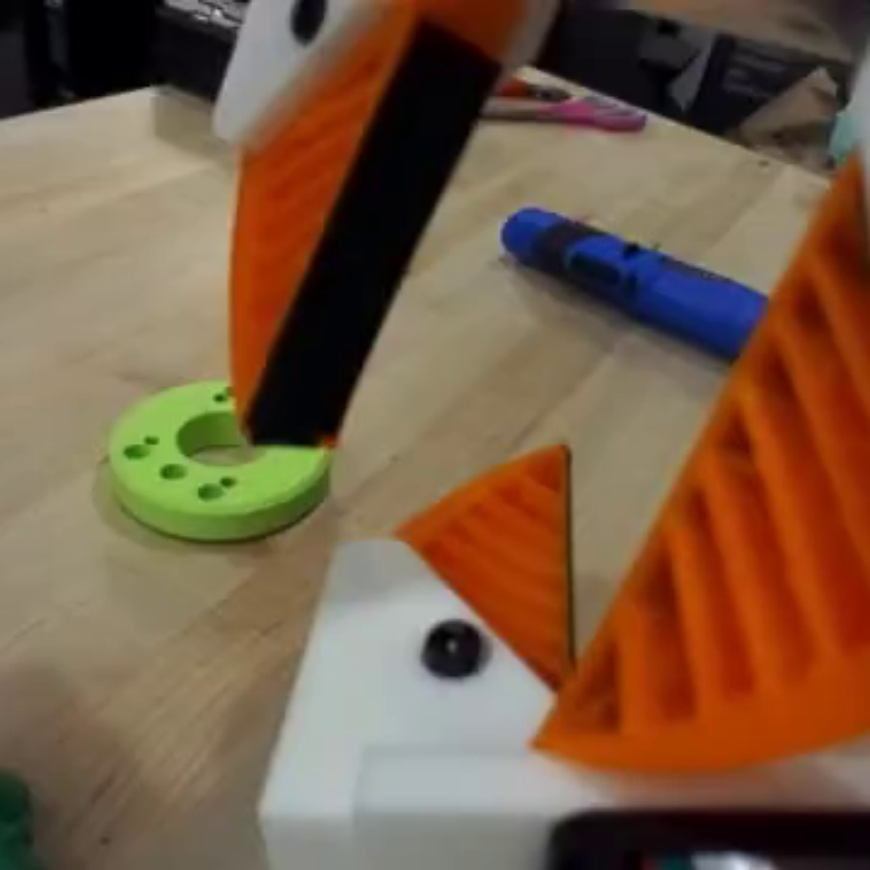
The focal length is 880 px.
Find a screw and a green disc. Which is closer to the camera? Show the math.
Screw: pixel (455, 651), depth ≈ 10.4 cm
Green disc: pixel (206, 503), depth ≈ 34.7 cm
Compare the depths: 10.4 < 34.7
Closer to the camera: screw
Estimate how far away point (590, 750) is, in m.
0.105
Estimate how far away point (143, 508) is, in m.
0.348
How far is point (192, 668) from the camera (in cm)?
31.1
